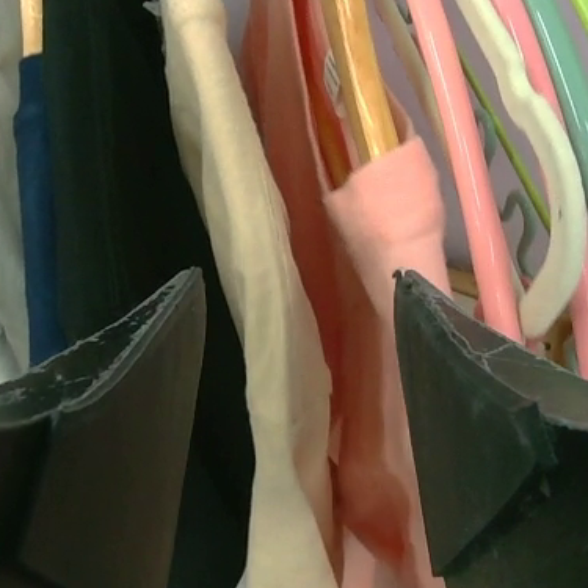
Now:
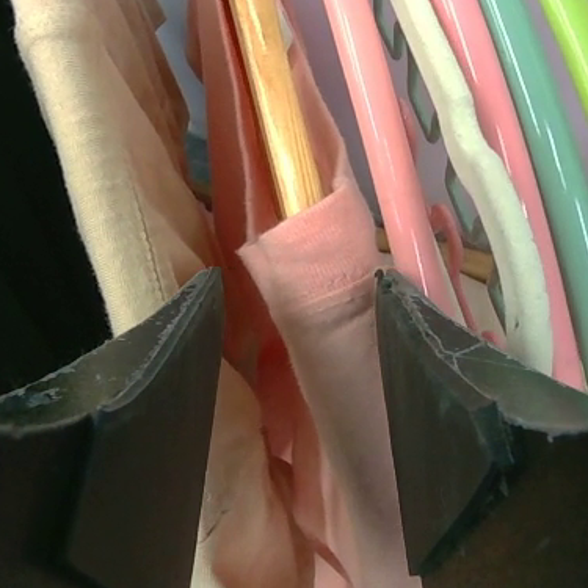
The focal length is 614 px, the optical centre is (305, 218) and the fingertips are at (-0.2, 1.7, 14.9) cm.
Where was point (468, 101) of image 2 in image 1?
[520, 63]
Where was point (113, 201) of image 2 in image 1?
[241, 140]
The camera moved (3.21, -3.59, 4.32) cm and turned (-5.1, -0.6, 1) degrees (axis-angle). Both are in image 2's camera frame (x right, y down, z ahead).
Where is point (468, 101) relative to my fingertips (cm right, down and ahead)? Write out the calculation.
In image 1: (520, 63)
Lens distortion: small
Corrected for the turn = (520, 63) rotated by (5.1, 0.6, -1) degrees = (530, -1)
Disparity in y = -1 - 101 = -102 px
Pixels from centre = -1 - 218 = -219 px
Depth = (focal length × move down - pixels from centre × move ahead) / disparity = (614 × (-3.59) - (-219) × 4.32) / (-102) = (-2204.26 - (-946.08)) / (-102) = -1258.18 / (-102) = 12.3 cm
Right of the camera = (x - centre x) × depth / focal length = (468 - 305) × 12.3 / 614 = 3.3 cm
Down from the camera = (y - centre y) × depth / focal length = (101 - 218) × 12.3 / 614 = -2.3 cm
Offset = (right, down, depth) - fingertips = (3.3, -2.3, 12.3) - (-0.2, 1.7, 14.9) = (3.5, -4.0, -2.6) cm
Would closing now pinch that exact spot? no
